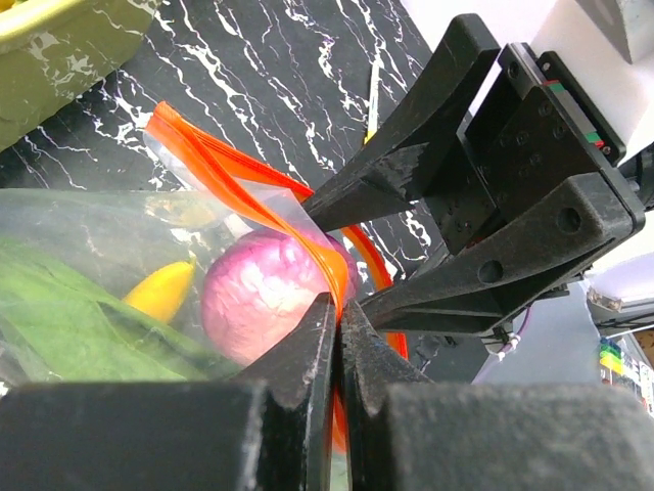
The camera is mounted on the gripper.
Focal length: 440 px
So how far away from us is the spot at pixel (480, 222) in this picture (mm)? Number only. 197
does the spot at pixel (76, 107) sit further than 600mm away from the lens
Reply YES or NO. NO
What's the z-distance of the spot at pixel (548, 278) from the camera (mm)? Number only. 157
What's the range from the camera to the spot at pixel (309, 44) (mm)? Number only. 534
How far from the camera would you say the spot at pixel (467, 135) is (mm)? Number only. 197
